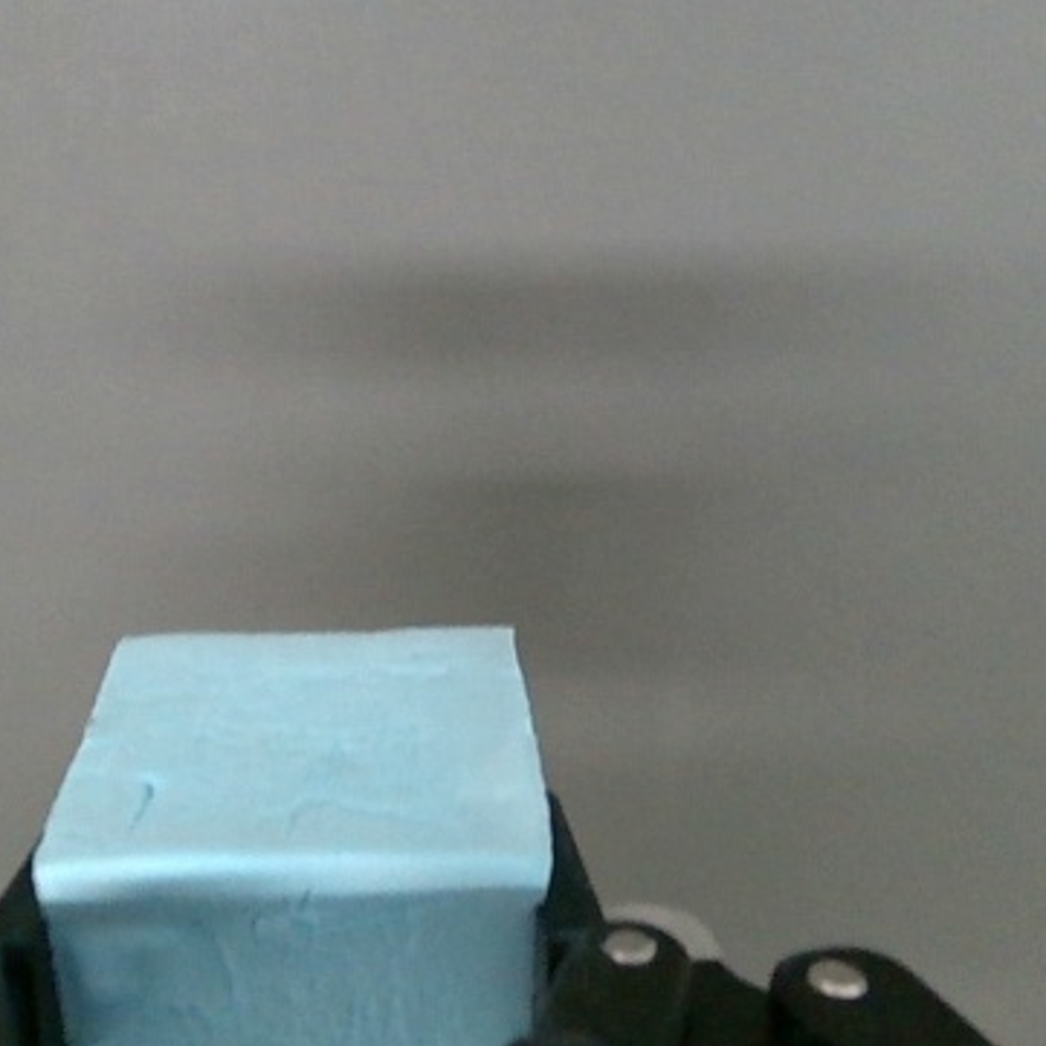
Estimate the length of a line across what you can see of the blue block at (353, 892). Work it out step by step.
True size ≈ 5.7 cm
Edges: (39, 892), (543, 892)
Apparent size = 543 - 39 = 504 px
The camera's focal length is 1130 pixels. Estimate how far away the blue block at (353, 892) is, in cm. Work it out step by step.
Depth = focal length * true size / apparent size = 1130 * 5.7 / 504 = 12.8 cm
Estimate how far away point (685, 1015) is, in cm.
10.5
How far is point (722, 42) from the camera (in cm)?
34.3
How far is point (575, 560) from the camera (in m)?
0.403
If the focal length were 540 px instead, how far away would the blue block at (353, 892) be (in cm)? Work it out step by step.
Depth = focal length * true size / apparent size = 540 * 5.7 / 504 = 6.1 cm
